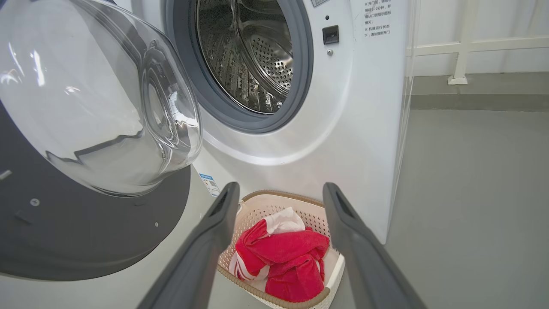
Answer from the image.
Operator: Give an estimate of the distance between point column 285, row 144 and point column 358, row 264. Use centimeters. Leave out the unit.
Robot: 42
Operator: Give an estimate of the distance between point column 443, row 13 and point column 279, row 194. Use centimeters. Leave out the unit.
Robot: 111
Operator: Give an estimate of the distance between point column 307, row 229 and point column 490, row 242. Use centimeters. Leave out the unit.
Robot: 43
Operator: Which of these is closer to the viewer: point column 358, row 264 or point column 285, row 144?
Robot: point column 358, row 264
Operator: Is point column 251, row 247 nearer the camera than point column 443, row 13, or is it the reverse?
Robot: point column 251, row 247
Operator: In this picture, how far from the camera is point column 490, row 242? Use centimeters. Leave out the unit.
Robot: 47
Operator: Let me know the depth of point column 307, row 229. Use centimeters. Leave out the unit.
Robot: 56
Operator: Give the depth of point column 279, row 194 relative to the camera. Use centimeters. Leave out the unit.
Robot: 57
